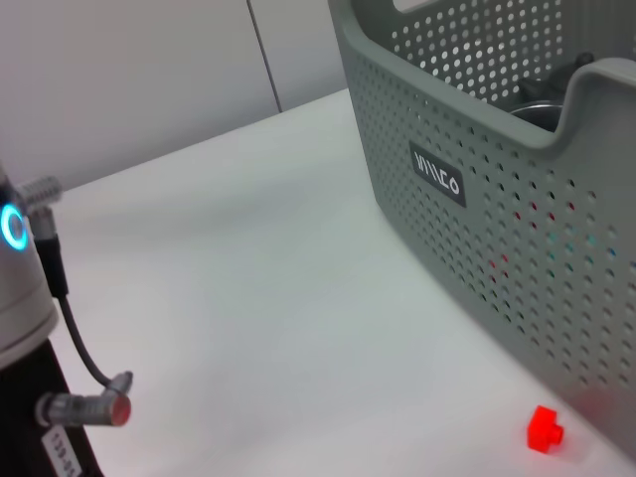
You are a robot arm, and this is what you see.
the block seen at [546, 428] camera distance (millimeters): 287
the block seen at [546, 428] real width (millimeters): 16
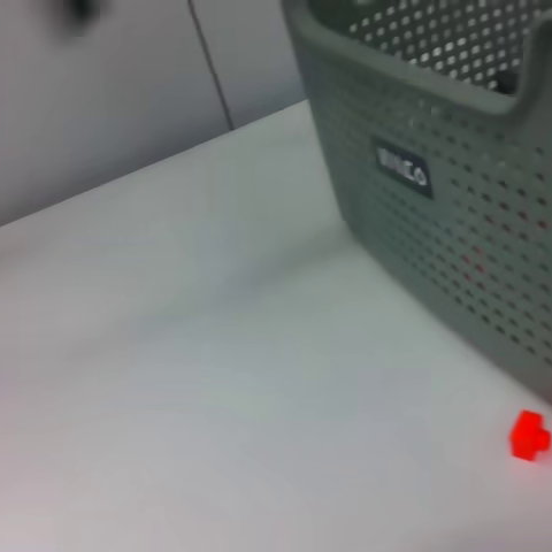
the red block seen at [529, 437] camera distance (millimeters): 302
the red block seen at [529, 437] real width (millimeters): 18
